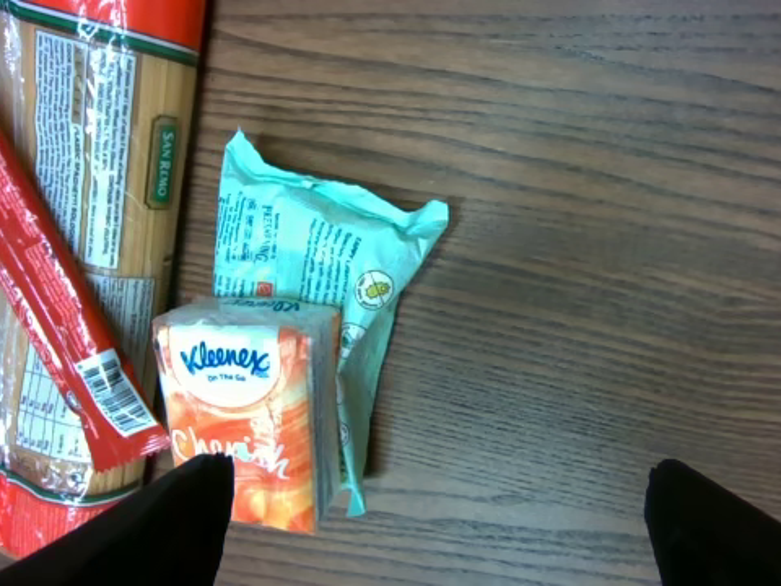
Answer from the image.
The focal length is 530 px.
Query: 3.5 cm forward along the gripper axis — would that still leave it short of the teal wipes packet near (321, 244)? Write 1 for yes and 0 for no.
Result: 1
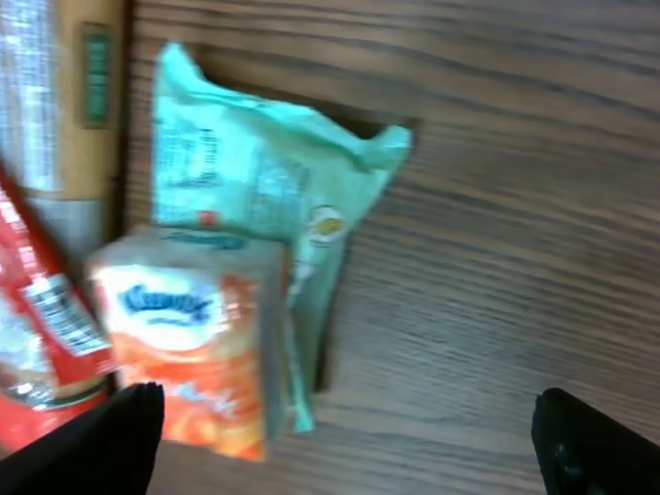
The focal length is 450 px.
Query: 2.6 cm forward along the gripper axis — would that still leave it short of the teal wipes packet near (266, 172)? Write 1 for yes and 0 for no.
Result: 1
